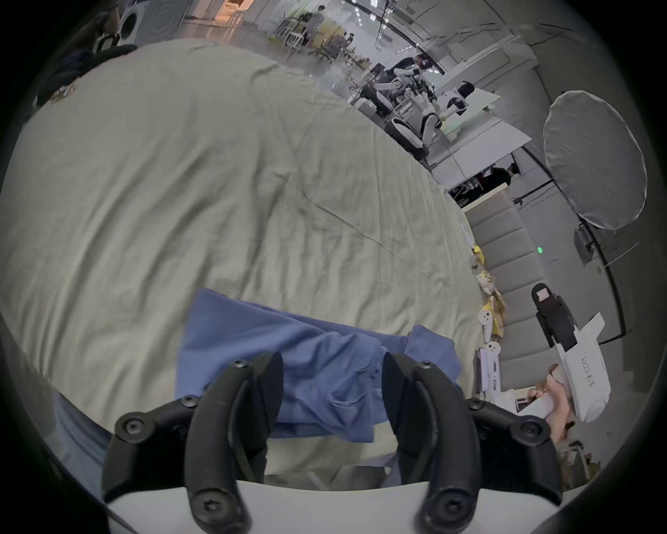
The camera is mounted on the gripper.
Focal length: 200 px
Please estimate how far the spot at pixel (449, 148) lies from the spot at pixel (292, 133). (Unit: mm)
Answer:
3797
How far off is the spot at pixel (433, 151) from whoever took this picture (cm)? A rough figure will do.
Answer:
320
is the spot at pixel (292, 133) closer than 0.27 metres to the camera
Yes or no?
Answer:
No.
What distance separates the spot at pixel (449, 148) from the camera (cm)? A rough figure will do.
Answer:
278
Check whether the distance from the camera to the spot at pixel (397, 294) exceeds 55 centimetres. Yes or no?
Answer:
No.
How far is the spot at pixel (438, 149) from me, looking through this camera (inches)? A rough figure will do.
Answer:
119
